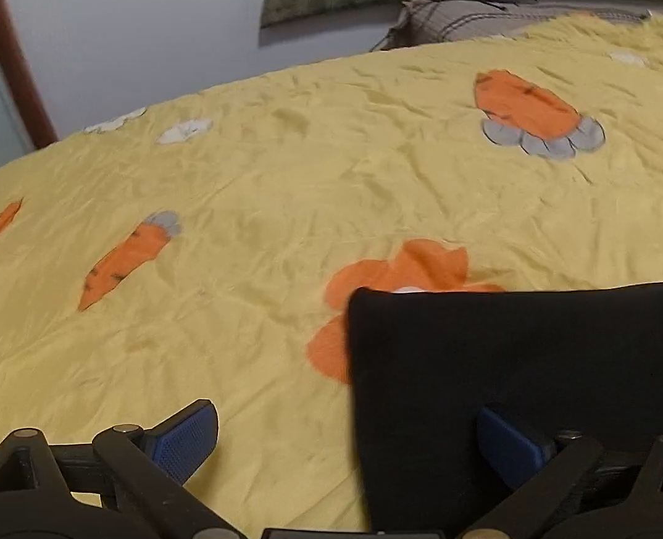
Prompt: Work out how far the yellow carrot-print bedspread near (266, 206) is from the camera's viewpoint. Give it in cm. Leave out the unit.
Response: 30.6

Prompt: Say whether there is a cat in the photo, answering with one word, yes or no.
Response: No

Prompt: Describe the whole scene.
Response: A wrinkled yellow bedspread with orange carrots and flower shapes covers most of the view, with a black piece of fabric lying on it at the lower right. Two gripper fingers with blue pads show at the bottom edge. A pale wall and some checked fabric are visible in the background.

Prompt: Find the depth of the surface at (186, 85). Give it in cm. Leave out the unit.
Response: 118.5

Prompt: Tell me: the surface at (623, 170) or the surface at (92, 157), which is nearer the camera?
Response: surface at (623, 170)

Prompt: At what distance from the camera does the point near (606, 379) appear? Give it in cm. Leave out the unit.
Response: 13.7

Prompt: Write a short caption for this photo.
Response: A gripper reaches over a patterned yellow bedspread with a piece of black fabric lying on it.

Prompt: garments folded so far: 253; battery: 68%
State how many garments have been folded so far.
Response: So far, 253 garments have been folded.

